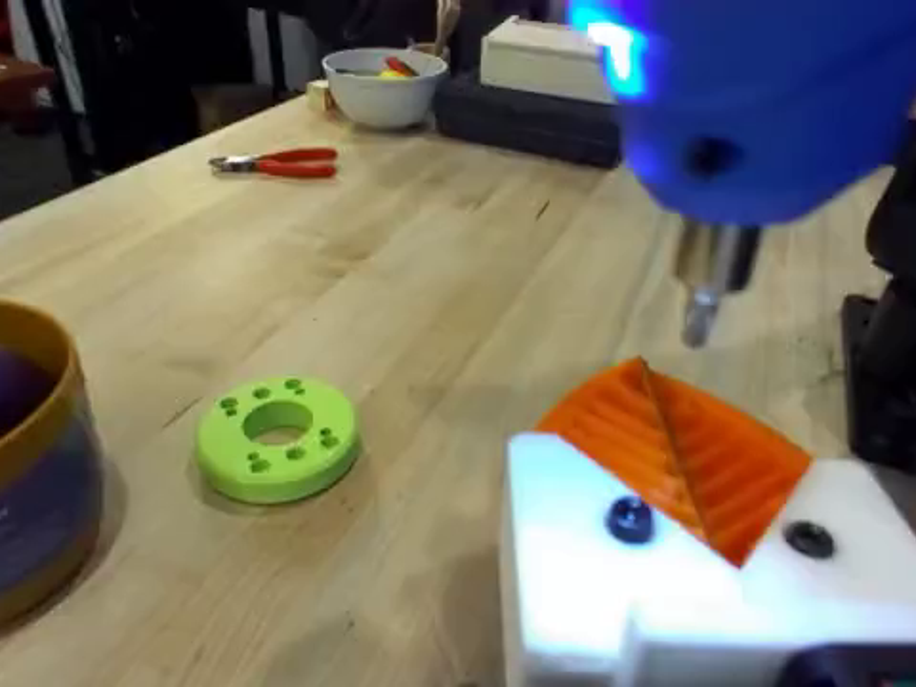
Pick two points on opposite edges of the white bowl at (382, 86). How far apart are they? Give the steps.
True size ≈ 12.5 cm
Opposite edges: (329, 88), (434, 88)
Apparent size = 434 - 329 = 105 px
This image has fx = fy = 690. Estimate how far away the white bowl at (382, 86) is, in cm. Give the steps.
Distance from the camera = focal length · true size / apparent size = 690 · 12.5 / 105 = 82.1 cm
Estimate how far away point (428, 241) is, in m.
0.621
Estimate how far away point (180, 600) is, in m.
0.317
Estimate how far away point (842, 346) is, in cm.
51.3
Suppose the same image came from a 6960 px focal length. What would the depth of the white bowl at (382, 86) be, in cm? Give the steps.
Distance from the camera = focal length · true size / apparent size = 6960 · 12.5 / 105 = 828.6 cm
